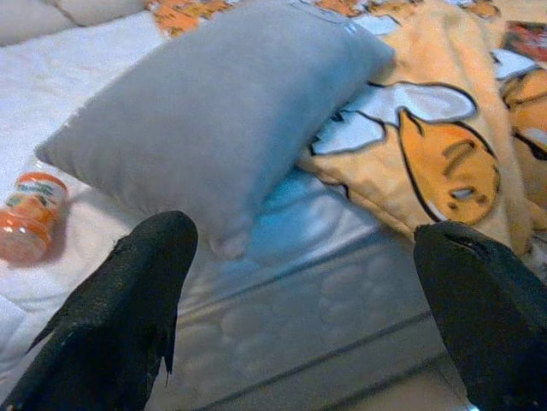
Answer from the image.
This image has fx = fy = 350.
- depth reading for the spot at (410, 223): 0.387 m
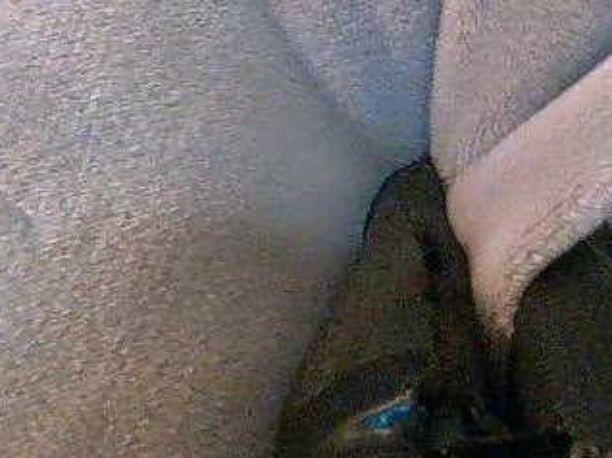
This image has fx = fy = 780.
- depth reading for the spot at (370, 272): 0.073 m
